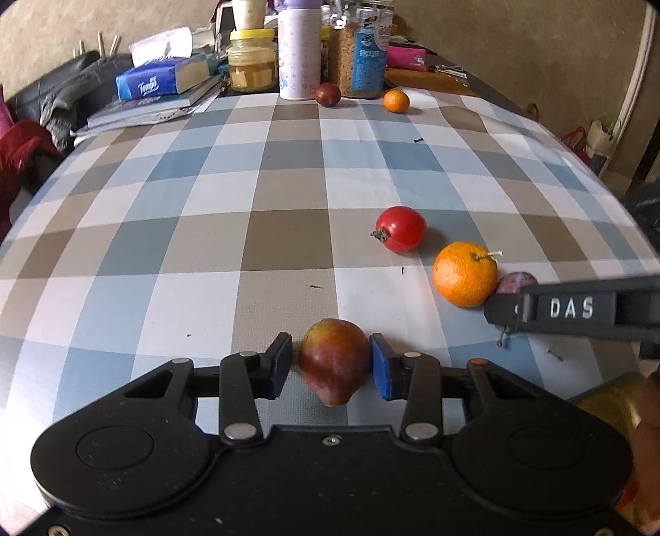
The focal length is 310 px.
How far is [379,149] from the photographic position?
0.319 metres

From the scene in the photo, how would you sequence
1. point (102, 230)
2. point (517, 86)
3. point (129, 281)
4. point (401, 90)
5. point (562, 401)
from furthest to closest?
point (517, 86), point (401, 90), point (102, 230), point (129, 281), point (562, 401)

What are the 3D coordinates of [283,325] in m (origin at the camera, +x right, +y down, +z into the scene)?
(-0.029, 0.033, 0.177)

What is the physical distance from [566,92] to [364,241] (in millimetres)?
2136

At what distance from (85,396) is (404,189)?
0.301 meters

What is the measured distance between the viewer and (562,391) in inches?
5.79

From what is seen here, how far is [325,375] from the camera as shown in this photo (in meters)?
0.126

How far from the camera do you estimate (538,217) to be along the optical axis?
260mm

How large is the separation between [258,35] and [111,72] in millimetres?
579

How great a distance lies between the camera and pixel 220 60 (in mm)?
540

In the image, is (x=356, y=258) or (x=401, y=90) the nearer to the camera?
(x=356, y=258)

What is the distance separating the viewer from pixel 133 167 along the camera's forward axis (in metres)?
0.295

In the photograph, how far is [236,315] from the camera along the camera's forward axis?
180 mm

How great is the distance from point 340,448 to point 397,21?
166.2cm

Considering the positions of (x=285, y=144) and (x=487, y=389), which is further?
(x=285, y=144)

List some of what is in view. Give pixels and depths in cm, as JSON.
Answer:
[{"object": "dark plum", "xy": [328, 95], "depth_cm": 38.0}, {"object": "white bottle", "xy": [299, 54], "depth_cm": 36.1}, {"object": "small mandarin", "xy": [396, 101], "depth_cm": 38.0}, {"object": "reddish pear", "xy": [333, 361], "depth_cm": 12.6}, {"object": "tissue pack", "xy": [161, 81], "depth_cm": 39.2}, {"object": "checked tablecloth", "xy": [206, 248], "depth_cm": 21.4}]

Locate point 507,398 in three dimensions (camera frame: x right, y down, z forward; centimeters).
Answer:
(5.3, 3.9, 7.7)

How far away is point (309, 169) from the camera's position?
284 mm
